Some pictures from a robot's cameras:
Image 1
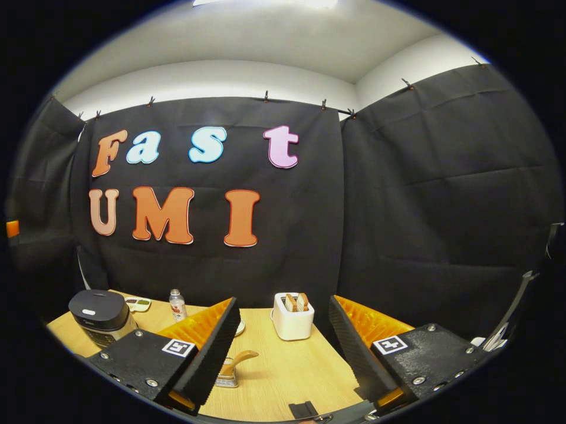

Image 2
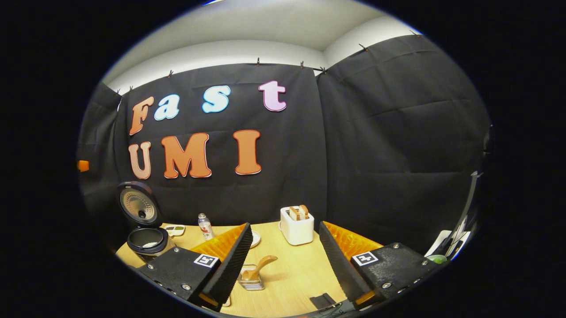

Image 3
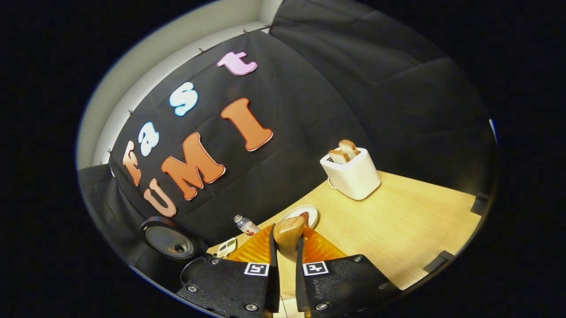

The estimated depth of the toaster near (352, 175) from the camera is 392 millimetres.
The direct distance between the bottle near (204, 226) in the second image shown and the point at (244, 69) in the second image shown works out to 1221 millimetres.
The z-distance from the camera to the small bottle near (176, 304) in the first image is 576 millimetres.
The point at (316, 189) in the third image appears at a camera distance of 733 millimetres.
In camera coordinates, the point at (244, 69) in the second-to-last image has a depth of 837 millimetres.
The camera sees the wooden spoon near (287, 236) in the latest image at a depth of 98 millimetres.
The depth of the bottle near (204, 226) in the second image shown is 544 millimetres.
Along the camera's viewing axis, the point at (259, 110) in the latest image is 695 millimetres out.
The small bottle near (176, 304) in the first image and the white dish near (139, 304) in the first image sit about 347 millimetres from each other.
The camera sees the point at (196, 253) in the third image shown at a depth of 344 millimetres.
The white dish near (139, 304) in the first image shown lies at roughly 639 millimetres from the camera.
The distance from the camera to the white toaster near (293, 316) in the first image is 547 millimetres.
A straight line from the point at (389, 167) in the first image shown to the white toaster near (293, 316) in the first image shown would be 863 millimetres long.
